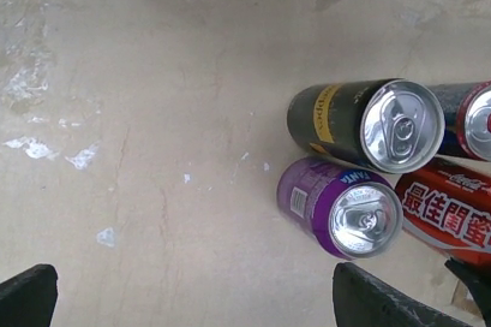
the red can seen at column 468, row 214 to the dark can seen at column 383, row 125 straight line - 8.3 centimetres
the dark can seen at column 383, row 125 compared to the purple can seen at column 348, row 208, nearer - the dark can
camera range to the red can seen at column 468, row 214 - 29.1 centimetres
